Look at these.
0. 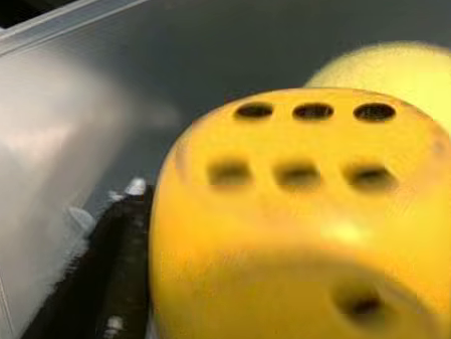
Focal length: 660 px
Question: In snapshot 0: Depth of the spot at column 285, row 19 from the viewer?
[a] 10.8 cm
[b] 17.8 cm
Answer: [b]

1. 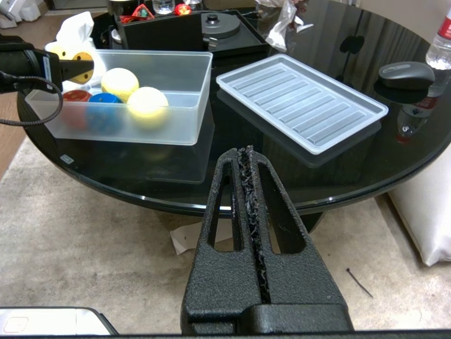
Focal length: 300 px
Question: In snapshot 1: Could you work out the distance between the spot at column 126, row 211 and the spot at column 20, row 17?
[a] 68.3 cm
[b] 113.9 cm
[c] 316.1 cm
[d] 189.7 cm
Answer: [d]

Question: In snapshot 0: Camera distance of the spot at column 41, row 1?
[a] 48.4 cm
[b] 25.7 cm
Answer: [b]

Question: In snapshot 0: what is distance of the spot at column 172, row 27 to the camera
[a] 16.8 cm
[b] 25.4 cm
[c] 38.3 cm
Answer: [a]

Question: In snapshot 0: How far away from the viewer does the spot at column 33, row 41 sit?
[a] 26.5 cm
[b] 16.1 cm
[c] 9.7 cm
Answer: [b]

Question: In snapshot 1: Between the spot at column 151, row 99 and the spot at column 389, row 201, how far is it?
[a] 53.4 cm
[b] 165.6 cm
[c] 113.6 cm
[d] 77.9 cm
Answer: [d]

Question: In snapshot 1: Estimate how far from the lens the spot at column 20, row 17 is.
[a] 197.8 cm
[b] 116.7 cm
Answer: [a]

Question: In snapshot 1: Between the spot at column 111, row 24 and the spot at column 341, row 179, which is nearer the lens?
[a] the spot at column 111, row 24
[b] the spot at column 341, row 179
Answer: [b]

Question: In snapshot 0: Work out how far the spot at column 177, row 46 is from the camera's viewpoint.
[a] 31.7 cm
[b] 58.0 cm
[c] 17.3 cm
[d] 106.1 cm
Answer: [c]

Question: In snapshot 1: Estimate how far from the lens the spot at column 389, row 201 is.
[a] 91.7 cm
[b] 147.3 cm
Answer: [a]

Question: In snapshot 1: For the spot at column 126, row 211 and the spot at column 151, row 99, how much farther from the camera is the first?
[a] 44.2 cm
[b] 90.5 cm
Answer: [a]

